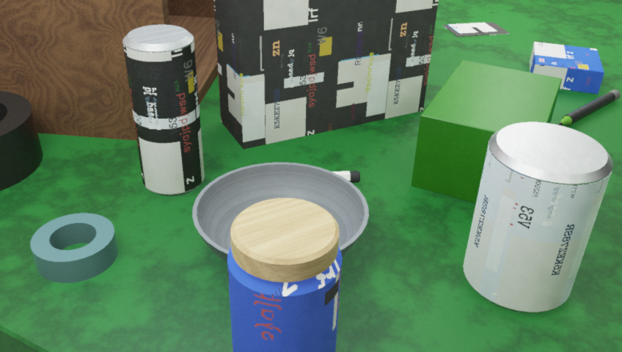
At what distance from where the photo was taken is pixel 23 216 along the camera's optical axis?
1.584 feet

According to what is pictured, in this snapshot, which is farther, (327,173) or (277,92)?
(277,92)

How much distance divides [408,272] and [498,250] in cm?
7.4

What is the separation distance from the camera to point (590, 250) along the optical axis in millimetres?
466

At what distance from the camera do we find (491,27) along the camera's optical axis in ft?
3.026

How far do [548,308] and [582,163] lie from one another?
0.341 feet

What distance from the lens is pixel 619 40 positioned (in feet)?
2.916

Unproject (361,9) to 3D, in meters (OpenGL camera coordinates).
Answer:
(0.048, 0.156, -0.568)

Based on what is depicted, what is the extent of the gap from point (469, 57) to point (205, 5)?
38.0cm

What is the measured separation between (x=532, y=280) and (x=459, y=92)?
210 mm

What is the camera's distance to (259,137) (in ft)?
1.920

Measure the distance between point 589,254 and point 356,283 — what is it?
7.24 inches

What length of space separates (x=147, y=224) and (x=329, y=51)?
0.772ft

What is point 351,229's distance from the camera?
44.4 centimetres

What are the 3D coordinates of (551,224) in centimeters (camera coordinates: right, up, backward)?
(14.5, -2.9, -36.3)

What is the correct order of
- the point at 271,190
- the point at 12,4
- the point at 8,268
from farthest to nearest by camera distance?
the point at 12,4 → the point at 271,190 → the point at 8,268

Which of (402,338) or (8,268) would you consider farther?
(8,268)

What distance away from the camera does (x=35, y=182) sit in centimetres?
52.6

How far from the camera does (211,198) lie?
0.456 m

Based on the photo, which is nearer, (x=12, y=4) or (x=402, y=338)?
(x=402, y=338)

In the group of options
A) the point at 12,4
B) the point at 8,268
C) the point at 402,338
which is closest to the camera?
the point at 402,338

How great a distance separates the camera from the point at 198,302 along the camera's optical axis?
0.407m

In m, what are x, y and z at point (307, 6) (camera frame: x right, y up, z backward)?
(-0.003, 0.151, -0.540)
